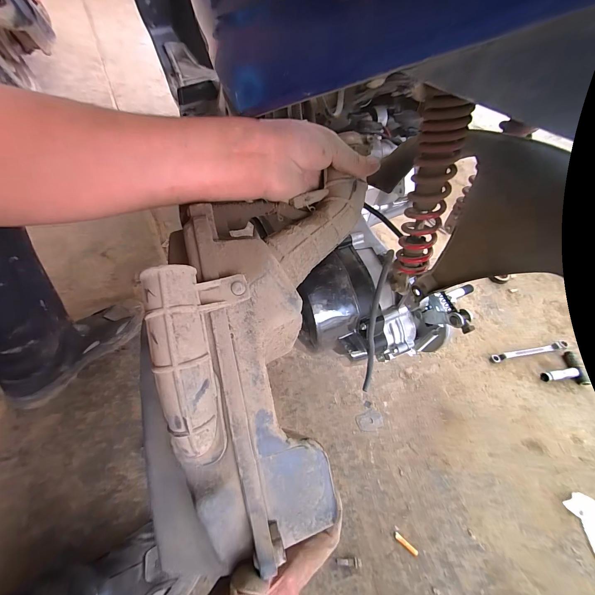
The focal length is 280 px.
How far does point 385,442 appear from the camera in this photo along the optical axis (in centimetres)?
55.5

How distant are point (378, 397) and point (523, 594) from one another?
1.139ft

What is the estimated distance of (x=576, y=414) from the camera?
1.967ft

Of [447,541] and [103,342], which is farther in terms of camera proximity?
[103,342]

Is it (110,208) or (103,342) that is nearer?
(110,208)

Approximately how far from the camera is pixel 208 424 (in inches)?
7.42

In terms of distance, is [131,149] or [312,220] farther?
[312,220]

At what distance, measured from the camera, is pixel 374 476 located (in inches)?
20.52

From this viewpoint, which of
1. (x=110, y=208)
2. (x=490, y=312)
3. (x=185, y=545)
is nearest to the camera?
(x=185, y=545)

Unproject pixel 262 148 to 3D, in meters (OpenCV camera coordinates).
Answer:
(-0.032, -0.135, 0.255)

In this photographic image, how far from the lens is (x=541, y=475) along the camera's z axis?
20.74 inches

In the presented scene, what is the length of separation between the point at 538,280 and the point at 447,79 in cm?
92.0

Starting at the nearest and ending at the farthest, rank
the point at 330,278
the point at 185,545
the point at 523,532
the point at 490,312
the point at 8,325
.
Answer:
the point at 185,545 → the point at 330,278 → the point at 8,325 → the point at 523,532 → the point at 490,312

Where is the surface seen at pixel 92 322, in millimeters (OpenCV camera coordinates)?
(-437, 53, 598)

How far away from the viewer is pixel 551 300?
2.554 feet

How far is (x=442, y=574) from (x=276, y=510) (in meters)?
0.449

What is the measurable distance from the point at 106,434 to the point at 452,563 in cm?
63.3

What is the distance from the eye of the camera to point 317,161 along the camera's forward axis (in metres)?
0.276

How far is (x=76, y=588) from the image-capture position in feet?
1.056

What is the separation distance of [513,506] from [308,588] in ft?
1.251

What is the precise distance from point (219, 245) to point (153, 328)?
0.086 m

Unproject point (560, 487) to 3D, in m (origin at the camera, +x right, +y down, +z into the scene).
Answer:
(0.482, 0.348, 0.515)

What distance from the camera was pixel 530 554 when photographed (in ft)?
1.515
